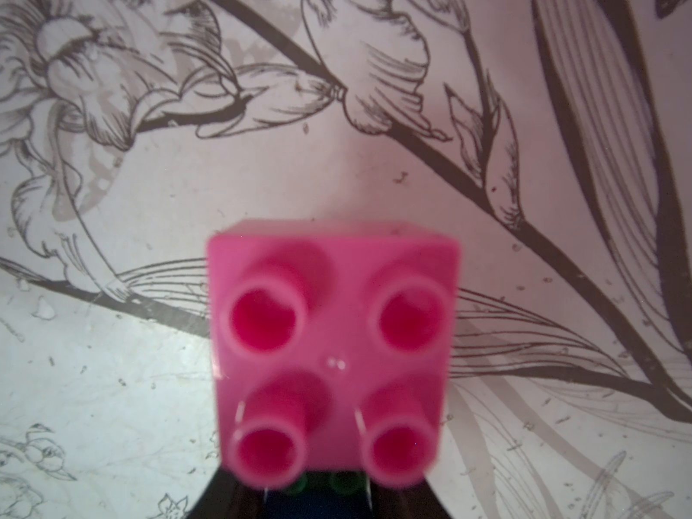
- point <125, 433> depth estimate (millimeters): 101
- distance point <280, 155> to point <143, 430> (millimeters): 105
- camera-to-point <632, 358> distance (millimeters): 117
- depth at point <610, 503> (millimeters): 132
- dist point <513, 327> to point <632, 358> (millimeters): 47
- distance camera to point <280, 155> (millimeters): 86
